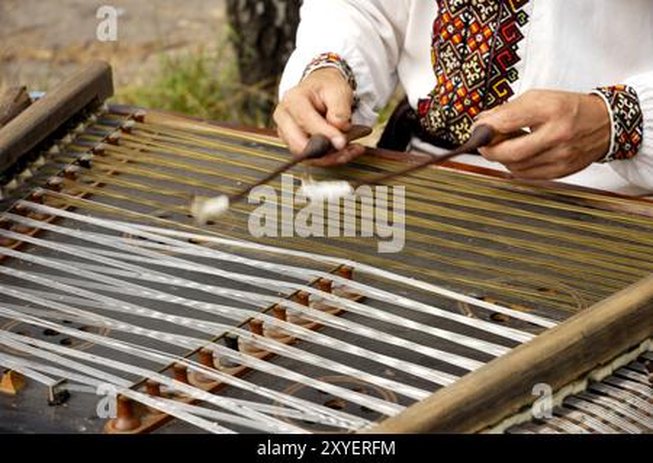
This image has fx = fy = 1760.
the embroidered cuff at (623,122) distance from lens: 1.80 m
